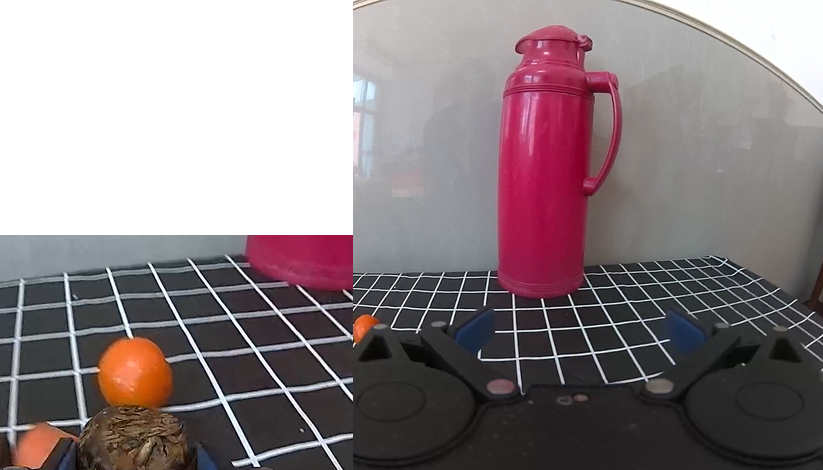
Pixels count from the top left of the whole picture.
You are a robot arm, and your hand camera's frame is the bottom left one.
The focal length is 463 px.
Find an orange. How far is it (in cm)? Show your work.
Position in the image: (135, 372)
Endpoints: (97, 369), (172, 374)
Size in the image = sqrt((172 - 97)^2 + (374 - 369)^2) = 75 px
True size ≈ 3.9 cm
Depth = focal length * true size / size in the image = 463 * 3.9 / 75 = 24.1 cm
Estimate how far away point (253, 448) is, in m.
0.228
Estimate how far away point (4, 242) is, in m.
0.434
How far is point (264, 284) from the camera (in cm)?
39.8
